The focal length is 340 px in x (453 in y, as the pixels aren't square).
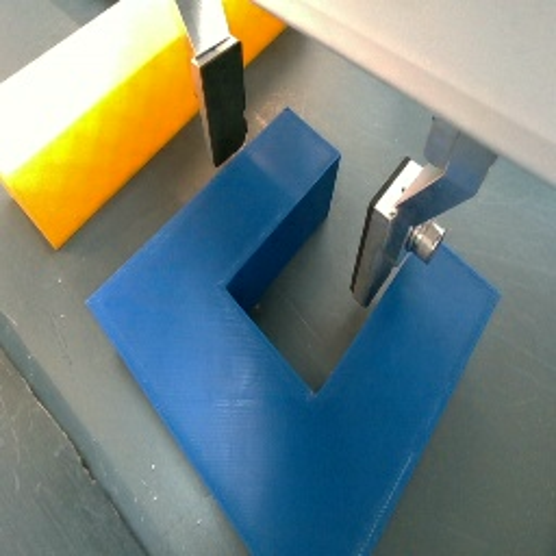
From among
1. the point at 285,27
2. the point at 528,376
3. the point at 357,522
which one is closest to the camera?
the point at 357,522

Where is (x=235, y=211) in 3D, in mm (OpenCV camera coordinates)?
(-15, -21, 142)

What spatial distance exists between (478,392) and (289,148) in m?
0.110

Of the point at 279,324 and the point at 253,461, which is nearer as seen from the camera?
the point at 253,461

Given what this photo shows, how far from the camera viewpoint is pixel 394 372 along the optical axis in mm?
118

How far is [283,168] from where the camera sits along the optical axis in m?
0.152

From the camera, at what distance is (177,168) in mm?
173

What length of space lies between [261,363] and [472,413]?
84mm

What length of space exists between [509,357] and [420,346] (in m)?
0.048

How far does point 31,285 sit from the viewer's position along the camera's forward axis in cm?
14.7

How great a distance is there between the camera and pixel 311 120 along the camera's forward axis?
188mm

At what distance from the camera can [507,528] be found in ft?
0.380

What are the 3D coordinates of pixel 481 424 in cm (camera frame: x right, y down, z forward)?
(8.0, 4.2, 12.9)

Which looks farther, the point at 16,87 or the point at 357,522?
the point at 16,87

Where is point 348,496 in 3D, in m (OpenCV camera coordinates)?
(0.021, 0.045, 0.091)

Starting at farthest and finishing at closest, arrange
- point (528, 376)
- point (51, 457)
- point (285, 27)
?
point (285, 27) > point (528, 376) > point (51, 457)

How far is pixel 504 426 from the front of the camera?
0.129 m

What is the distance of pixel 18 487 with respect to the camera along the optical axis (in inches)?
3.95

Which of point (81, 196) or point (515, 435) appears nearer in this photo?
point (515, 435)

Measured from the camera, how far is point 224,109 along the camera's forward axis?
0.488 ft

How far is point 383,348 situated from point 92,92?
0.456 ft

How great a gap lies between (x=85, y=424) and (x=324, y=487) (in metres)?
0.090

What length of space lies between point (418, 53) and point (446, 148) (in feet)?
0.125
